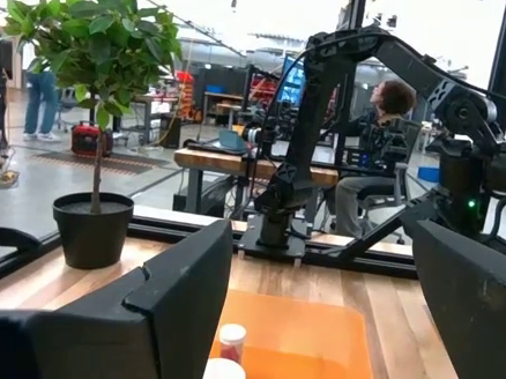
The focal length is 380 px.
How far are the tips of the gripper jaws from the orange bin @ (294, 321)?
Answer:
15.6in.
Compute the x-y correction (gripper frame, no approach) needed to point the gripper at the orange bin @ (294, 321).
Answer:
Left 0.5in, then down 11.0in.
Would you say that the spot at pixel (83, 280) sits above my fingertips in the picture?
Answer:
No.
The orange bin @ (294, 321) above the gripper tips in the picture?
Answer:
No.
